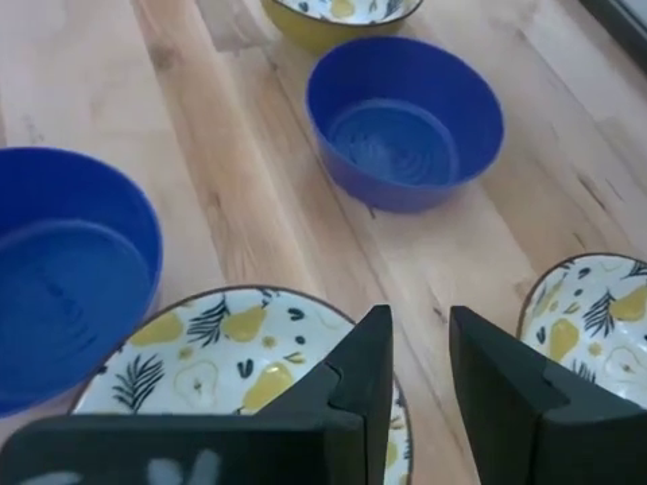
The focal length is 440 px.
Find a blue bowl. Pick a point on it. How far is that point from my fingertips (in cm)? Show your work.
Where the fingertips would meet: at (422, 318), depth ≈ 10.9 cm
Blue bowl: at (55, 236), depth ≈ 21.8 cm
Forward = object depth - fingertip depth = 21.8 - 10.9 = 10.9 cm
Right of the fingertips ≈ -17.4 cm
Down from the fingertips ≈ -2.2 cm
Total distance = √(forward² + right² + down²) = √(10.9² + (-17.4)² + (-2.2)²) = 20.6 cm
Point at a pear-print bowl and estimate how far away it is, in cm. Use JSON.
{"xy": [318, 22], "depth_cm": 26.6}
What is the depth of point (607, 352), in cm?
23.8
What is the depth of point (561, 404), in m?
0.06
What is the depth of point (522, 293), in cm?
25.8
